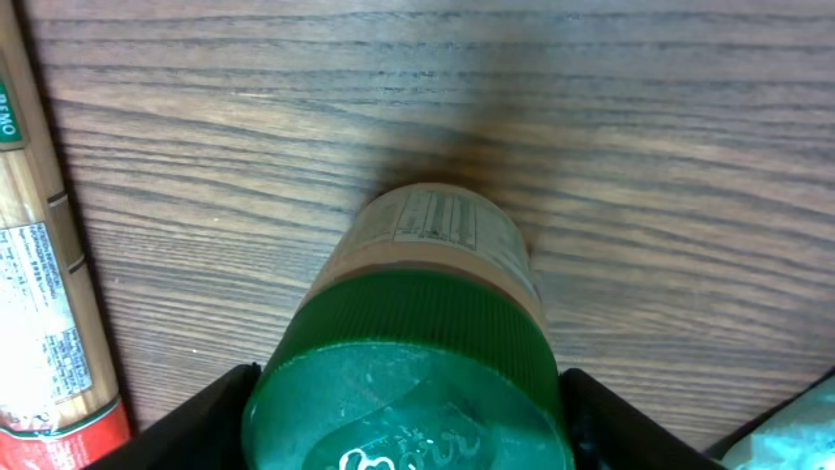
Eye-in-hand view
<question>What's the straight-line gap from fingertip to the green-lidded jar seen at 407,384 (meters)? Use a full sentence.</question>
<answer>From the fingertips, the distance to the green-lidded jar seen at 407,384 comes to 0.022 meters.</answer>
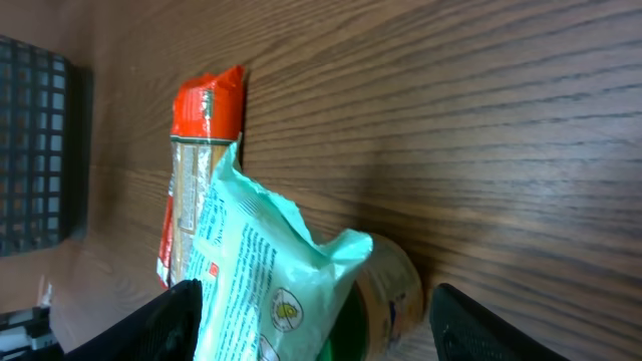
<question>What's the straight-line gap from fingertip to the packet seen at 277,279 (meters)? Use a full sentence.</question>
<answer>From the fingertips, the distance to the packet seen at 277,279 comes to 0.013 meters.</answer>
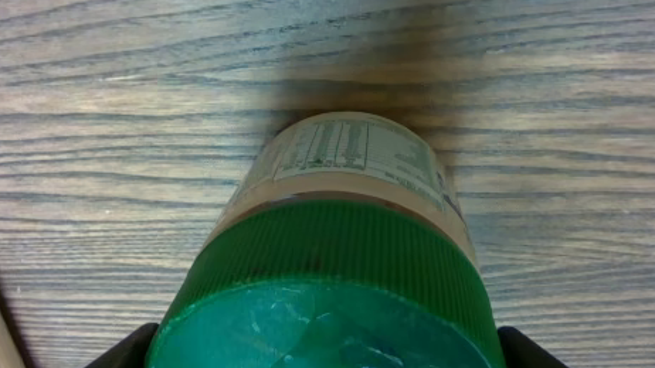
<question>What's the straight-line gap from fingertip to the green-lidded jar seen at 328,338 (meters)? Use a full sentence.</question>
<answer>From the fingertips, the distance to the green-lidded jar seen at 328,338 comes to 0.025 meters.</answer>
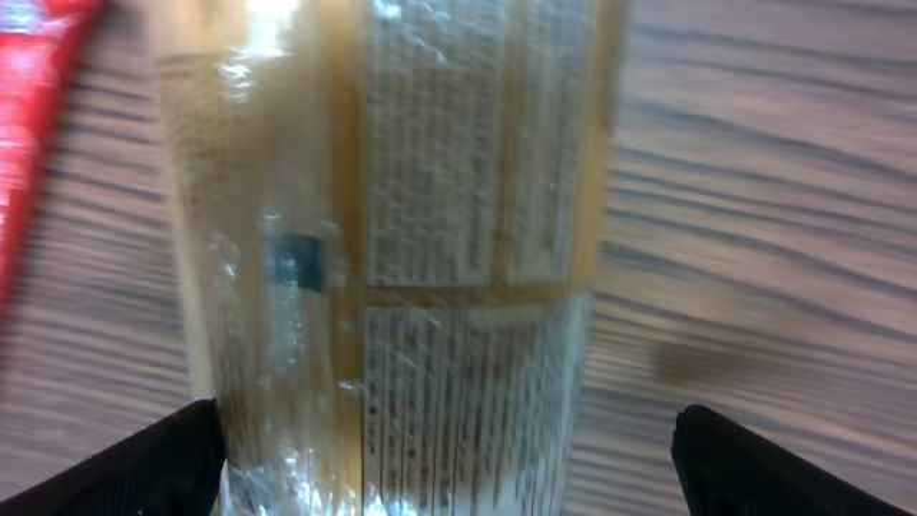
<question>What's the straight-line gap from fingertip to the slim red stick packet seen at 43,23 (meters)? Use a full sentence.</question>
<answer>From the fingertips, the distance to the slim red stick packet seen at 43,23 comes to 0.116 meters.</answer>
